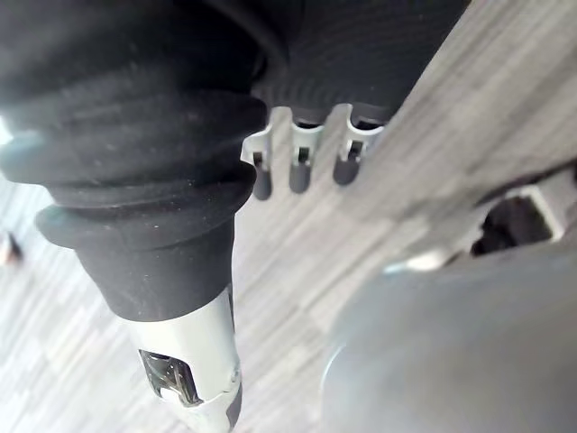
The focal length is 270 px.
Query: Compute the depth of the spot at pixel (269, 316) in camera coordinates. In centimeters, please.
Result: approx. 61 cm
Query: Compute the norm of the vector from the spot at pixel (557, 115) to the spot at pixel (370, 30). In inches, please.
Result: approx. 23 in
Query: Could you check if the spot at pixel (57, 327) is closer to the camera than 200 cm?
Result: yes
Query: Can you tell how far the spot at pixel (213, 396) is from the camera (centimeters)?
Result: approx. 8 cm
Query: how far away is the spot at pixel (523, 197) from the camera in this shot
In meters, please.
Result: approx. 0.44 m
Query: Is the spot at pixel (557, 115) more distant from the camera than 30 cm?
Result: yes
